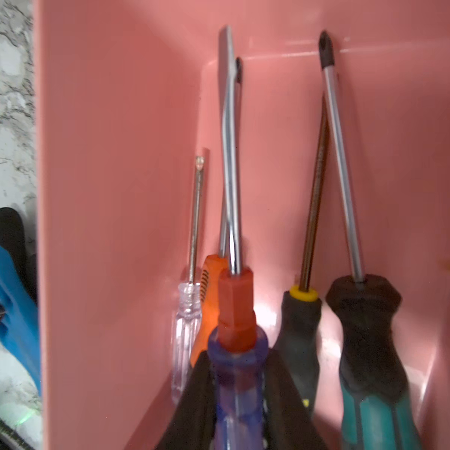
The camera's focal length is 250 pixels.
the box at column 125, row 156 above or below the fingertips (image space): Above.
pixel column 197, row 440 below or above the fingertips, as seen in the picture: Below.
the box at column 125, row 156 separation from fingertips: 8.9 cm.
